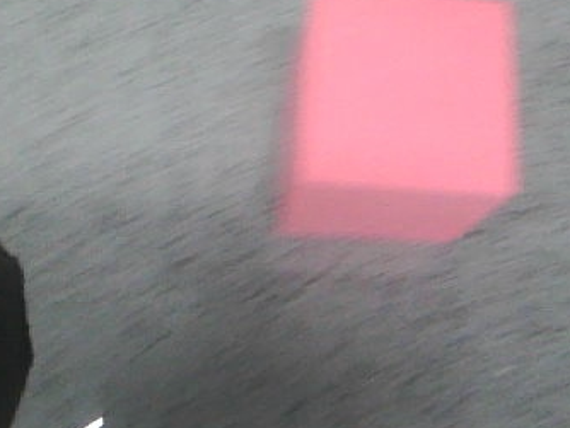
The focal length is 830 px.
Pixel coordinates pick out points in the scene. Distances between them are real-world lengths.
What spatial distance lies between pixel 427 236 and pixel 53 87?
0.452ft

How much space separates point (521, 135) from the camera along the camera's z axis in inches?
11.95

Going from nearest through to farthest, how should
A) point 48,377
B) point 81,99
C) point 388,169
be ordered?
1. point 388,169
2. point 48,377
3. point 81,99

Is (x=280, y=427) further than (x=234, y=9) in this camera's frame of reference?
No

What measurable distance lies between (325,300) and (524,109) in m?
0.10

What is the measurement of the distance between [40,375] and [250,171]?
0.09 meters

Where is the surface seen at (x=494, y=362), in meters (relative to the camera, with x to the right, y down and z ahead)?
(0.068, 0.048, 0.281)

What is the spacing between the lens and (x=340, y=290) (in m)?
0.28

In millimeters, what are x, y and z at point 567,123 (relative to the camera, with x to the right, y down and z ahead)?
(105, -33, 307)

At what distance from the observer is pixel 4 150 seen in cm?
28.2

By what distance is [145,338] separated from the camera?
27.2 centimetres

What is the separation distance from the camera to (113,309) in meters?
0.27

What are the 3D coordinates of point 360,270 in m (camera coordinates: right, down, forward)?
(0.025, 0.019, 0.285)

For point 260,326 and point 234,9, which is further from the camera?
point 234,9

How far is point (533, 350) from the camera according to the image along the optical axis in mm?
284

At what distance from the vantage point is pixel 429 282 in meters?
0.29

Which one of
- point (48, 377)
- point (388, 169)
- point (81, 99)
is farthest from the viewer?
point (81, 99)

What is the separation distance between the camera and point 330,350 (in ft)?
0.91

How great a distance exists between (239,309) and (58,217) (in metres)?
0.07

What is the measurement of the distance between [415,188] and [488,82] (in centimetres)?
4.0

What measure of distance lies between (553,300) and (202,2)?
0.535 ft

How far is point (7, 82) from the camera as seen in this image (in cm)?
28.9

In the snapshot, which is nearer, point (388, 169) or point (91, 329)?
point (388, 169)
